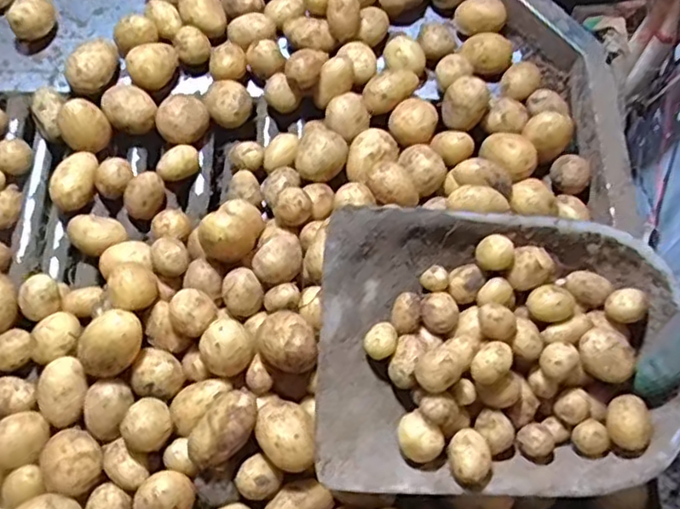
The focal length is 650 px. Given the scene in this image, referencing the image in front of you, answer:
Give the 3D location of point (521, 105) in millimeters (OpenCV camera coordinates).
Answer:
(174, -143, 621)

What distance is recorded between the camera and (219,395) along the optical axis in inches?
19.05

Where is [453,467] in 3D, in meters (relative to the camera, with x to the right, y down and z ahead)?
(0.073, 0.136, 0.413)

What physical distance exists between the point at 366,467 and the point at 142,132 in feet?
1.231

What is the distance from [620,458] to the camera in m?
0.428

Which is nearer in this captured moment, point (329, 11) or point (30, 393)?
point (30, 393)

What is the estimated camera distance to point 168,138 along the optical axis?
1.992 feet

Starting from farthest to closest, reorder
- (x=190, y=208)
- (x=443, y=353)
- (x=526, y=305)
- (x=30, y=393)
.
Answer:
(x=190, y=208), (x=30, y=393), (x=526, y=305), (x=443, y=353)

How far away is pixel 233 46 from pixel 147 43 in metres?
0.081

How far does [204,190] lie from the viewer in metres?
0.617

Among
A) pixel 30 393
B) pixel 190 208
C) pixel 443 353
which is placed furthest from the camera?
pixel 190 208

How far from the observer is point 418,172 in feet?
1.916

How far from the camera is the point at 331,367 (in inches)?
17.05

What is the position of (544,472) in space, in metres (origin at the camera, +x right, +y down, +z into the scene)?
(0.134, 0.143, 0.424)

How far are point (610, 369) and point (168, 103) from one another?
441 mm

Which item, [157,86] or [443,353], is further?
[157,86]

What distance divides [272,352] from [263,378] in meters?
0.034

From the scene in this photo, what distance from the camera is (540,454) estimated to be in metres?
0.426

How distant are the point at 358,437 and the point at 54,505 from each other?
0.232 metres

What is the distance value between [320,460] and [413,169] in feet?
0.915

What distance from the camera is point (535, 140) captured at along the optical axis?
612 mm

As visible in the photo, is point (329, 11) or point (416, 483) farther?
point (329, 11)

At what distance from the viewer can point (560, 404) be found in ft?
1.440
